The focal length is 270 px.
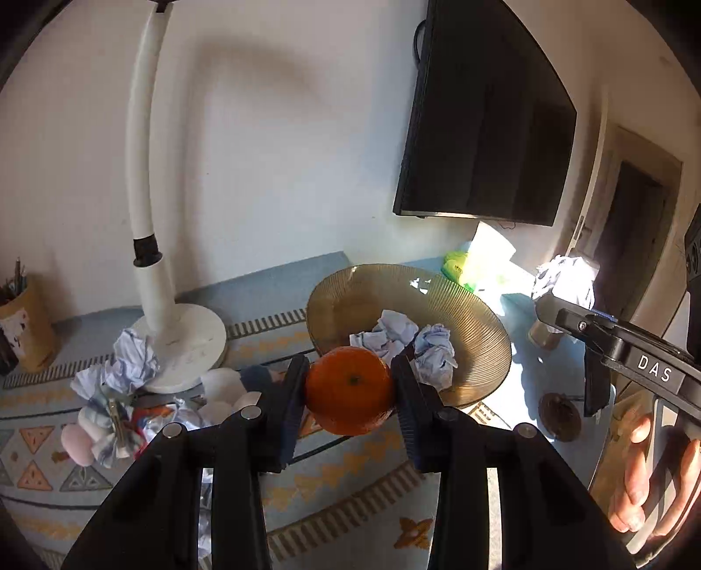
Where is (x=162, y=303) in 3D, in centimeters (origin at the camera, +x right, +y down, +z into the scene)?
(-23.7, 1.4, 28.7)

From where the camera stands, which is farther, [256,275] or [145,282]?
[256,275]

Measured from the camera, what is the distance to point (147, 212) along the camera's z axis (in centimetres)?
23.4

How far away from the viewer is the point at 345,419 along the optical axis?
94mm

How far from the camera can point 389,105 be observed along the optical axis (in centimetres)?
38.6

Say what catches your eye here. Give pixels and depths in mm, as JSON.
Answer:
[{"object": "bowl", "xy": [478, 325], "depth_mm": 372}, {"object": "patterned cloth", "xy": [341, 477], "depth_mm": 213}, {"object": "black screen", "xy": [486, 127], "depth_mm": 394}, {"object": "orange", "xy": [348, 389], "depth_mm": 95}, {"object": "white lamp", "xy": [148, 245], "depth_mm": 250}]

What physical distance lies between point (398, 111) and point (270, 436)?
0.509 m

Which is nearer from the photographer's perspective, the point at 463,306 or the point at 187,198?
the point at 187,198

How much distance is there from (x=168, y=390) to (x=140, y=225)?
190 mm

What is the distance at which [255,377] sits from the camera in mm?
258

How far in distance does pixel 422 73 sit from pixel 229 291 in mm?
454

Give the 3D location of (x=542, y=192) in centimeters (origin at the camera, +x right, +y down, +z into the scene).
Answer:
(64.3, -33.0, 67.1)

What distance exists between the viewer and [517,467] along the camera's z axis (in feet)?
0.168

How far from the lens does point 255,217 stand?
38.5 cm

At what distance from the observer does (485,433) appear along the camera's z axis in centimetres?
6.9

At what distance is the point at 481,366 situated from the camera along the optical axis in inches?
12.53

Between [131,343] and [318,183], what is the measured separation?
35.5 cm

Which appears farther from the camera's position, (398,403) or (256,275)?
(256,275)
